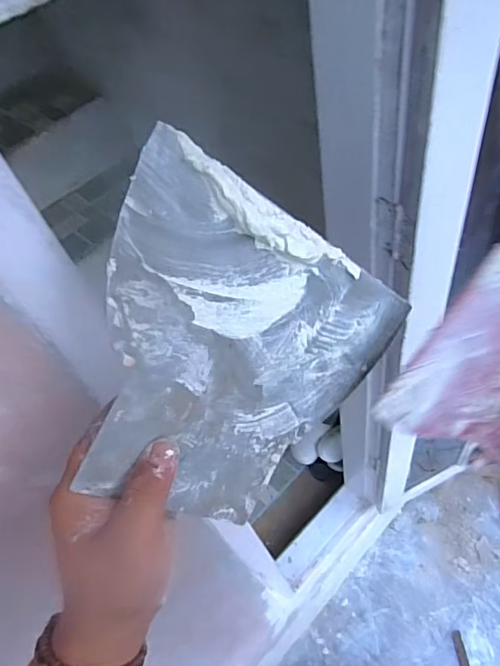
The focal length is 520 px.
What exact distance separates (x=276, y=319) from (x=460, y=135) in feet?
1.051

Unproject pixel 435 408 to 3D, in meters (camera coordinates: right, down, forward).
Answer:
(0.116, 0.048, 0.303)

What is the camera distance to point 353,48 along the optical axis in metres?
0.500

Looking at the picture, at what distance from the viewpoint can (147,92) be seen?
1586 mm

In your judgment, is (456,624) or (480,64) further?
(456,624)

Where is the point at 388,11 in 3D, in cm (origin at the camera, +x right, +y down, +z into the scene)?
(12.0, -26.3, 45.2)

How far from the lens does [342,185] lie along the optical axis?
2.056 ft

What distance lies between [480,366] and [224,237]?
166mm

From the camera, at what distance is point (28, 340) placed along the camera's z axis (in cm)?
34.6

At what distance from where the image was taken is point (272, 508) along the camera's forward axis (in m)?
1.708

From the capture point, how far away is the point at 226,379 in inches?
12.22

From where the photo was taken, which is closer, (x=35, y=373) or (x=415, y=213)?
(x=35, y=373)

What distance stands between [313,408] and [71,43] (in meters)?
1.590

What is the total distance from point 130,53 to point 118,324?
148.0 cm

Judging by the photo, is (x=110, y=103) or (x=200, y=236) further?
(x=110, y=103)

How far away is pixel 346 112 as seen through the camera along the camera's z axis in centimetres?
55.4

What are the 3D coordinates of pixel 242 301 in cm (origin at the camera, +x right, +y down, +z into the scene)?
(-0.1, -1.6, 30.0)

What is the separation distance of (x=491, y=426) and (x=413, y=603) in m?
1.765

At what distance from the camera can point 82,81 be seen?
65.50 inches

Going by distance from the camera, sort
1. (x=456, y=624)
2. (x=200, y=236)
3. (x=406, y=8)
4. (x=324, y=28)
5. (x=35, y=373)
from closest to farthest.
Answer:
1. (x=200, y=236)
2. (x=35, y=373)
3. (x=406, y=8)
4. (x=324, y=28)
5. (x=456, y=624)

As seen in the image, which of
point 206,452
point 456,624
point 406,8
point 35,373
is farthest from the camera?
point 456,624

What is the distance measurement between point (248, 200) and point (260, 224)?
13mm

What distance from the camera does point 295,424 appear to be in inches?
13.37
